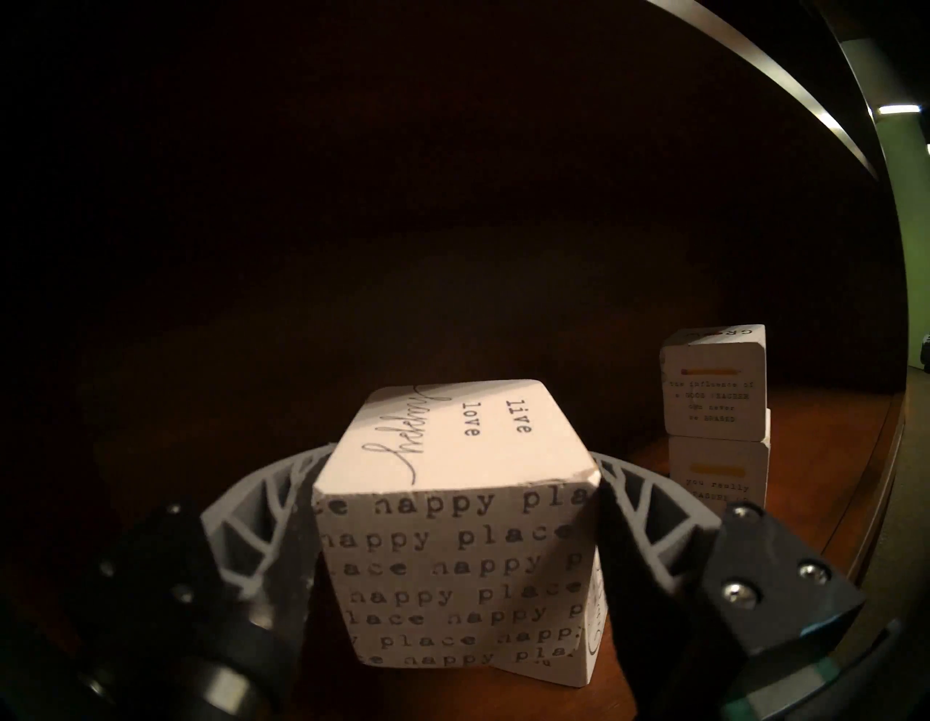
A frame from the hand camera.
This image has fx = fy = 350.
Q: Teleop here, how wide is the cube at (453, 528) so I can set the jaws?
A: about 7.0cm
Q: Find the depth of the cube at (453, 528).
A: about 8.6cm
